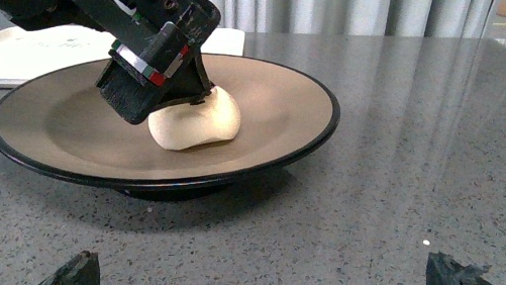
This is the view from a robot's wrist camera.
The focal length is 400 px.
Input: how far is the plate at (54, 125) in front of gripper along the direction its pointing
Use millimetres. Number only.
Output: 166
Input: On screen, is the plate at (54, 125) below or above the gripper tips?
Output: above
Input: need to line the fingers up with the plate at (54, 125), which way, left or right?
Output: left
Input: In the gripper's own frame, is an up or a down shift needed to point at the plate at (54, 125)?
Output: down
